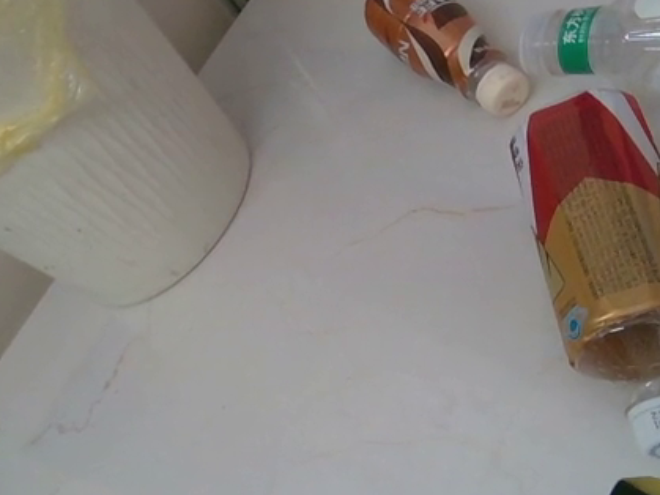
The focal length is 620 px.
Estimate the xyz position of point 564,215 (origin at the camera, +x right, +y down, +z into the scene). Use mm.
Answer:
(109, -15, 298)

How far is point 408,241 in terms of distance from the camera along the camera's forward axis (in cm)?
42.7

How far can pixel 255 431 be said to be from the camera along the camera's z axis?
401 millimetres

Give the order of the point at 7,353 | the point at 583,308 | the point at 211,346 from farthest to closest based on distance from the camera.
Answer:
the point at 7,353
the point at 211,346
the point at 583,308

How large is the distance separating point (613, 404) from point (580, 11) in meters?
0.239

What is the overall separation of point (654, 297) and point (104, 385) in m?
0.424

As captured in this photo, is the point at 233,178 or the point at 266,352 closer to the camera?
the point at 266,352

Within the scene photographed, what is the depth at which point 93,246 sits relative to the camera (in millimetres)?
479

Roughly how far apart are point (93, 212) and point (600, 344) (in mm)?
356

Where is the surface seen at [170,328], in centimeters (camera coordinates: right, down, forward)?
(-13.4, 6.8, 50.9)

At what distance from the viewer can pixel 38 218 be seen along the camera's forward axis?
17.42 inches

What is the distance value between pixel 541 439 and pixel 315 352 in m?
0.157

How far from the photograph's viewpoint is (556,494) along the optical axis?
0.290m

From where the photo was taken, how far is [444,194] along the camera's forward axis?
435mm

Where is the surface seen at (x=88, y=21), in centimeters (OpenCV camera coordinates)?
(-16.0, -15.0, 40.8)

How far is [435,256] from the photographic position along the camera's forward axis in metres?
0.409

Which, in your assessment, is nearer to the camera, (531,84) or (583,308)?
(583,308)

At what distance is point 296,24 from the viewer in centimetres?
69.2

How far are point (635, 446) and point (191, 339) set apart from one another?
322mm

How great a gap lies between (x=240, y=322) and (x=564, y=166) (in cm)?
26.0

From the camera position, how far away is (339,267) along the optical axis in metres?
0.448

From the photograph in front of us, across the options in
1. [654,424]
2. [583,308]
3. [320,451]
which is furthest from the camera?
[320,451]
